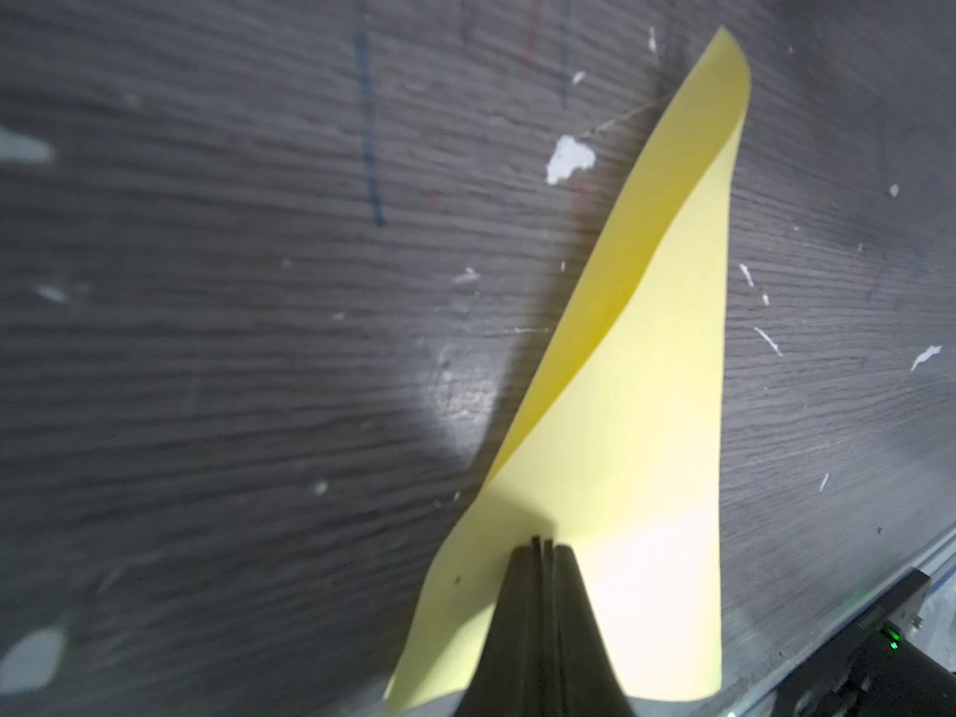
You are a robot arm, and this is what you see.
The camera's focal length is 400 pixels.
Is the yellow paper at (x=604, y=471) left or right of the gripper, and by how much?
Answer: right: 0.017 m
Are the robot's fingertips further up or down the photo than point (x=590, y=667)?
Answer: up
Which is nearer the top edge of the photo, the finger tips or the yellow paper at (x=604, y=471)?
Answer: the yellow paper at (x=604, y=471)
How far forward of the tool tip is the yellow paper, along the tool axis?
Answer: 0.007 m
